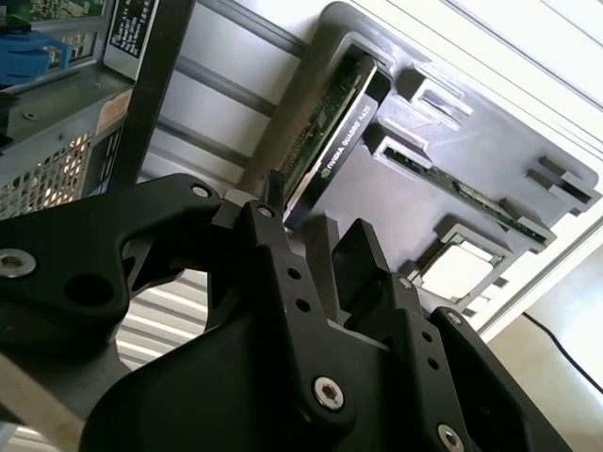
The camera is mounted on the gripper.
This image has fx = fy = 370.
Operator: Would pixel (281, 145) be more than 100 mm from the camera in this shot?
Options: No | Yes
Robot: Yes
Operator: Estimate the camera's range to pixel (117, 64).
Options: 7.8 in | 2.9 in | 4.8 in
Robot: 7.8 in
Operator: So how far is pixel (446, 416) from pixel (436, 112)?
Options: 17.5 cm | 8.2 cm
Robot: 17.5 cm
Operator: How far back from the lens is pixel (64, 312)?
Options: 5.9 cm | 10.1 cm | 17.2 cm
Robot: 5.9 cm
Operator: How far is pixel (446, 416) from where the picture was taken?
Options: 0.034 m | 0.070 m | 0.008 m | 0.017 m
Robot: 0.070 m
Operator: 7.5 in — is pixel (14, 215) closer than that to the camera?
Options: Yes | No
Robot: Yes
